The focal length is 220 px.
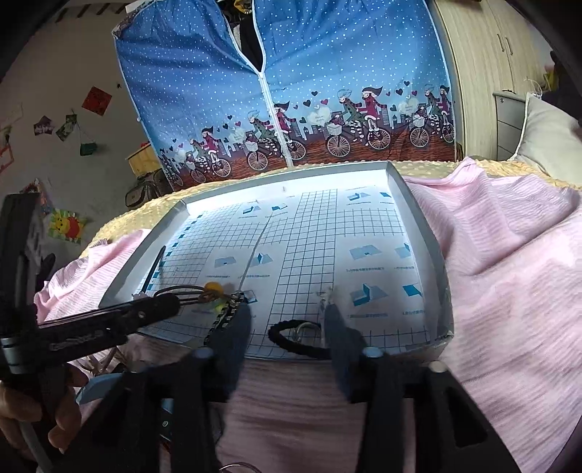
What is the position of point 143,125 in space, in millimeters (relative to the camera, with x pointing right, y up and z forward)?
(-809, 722, 911)

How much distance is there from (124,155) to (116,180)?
0.960 ft

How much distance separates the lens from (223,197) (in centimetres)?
34.4

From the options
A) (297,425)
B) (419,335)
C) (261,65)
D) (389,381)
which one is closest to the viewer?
(389,381)

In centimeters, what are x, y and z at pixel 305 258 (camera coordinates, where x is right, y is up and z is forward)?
(1.6, -0.5, 20.8)

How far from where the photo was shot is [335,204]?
26.2 centimetres

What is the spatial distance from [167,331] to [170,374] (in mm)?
140

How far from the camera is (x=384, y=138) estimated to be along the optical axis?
0.74m

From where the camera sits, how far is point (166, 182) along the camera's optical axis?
1.21 meters

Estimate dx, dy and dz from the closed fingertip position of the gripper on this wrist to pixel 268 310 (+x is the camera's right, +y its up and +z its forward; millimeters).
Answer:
(-16, -10, 47)

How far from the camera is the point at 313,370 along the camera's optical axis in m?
0.13

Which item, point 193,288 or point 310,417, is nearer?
point 310,417

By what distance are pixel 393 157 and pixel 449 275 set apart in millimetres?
844

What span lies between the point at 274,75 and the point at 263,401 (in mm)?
959

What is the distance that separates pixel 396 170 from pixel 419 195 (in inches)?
1.93

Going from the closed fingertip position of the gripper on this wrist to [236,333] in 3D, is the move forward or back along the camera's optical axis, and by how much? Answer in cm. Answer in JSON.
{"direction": "back", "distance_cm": 3.4}

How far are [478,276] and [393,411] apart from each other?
0.419 feet

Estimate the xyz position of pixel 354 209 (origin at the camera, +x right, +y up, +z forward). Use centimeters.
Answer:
(7.6, 5.0, 24.3)

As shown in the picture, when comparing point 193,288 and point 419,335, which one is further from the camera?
point 193,288

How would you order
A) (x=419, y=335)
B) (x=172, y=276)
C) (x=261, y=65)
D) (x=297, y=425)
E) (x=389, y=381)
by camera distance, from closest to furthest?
(x=389, y=381), (x=297, y=425), (x=419, y=335), (x=172, y=276), (x=261, y=65)

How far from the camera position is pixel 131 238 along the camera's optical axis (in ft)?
1.09

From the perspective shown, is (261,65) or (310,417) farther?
(261,65)

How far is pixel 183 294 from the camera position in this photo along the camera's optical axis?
0.22m

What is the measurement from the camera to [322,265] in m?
0.20

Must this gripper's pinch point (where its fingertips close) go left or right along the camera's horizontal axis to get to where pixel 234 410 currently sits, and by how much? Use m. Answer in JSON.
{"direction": "left", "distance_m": 0.036}

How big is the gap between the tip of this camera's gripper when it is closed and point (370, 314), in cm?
6.1

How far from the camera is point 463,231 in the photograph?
14.1 cm
